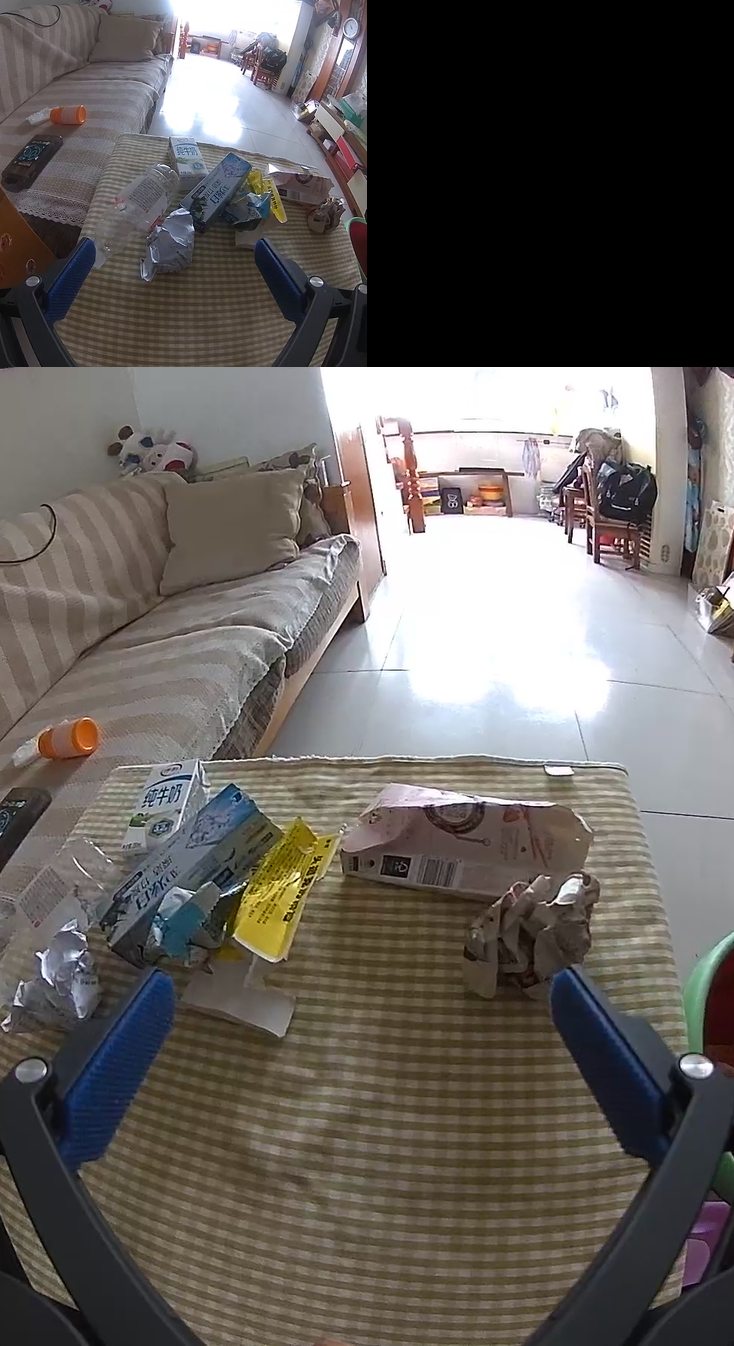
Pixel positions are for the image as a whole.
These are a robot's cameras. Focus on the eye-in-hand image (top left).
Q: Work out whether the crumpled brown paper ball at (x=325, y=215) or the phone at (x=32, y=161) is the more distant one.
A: The phone is deeper.
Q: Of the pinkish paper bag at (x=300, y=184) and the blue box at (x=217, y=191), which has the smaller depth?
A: The blue box sits closer.
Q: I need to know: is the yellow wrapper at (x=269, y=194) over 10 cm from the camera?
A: yes
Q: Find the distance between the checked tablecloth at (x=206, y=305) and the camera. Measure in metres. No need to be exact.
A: The checked tablecloth at (x=206, y=305) sits about 0.22 m away.
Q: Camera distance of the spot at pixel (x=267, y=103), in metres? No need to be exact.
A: It's roughly 2.13 m from the lens.
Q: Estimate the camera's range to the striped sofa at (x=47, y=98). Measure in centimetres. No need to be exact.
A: Maybe 66 cm.
